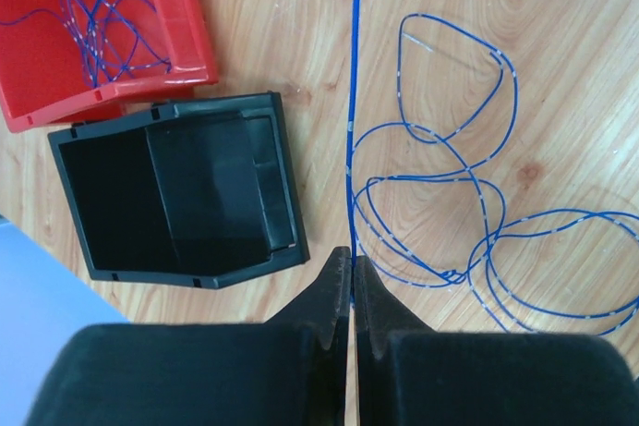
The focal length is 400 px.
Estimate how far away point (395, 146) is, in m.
0.267
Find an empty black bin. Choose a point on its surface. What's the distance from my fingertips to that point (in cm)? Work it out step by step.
Where the fingertips would meet: pixel (353, 258), depth ~ 14.9 cm
Empty black bin: pixel (178, 195), depth ~ 36.2 cm
Forward = object depth - fingertip depth = 36.2 - 14.9 = 21.3 cm
Right of the fingertips ~ -16.0 cm
Down from the fingertips ~ -3.0 cm
Distance = sqrt(forward**2 + right**2 + down**2) = sqrt(21.3**2 + (-16.0)**2 + (-3.0)**2) = 26.8 cm
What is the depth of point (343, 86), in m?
0.272
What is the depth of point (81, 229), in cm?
31.1
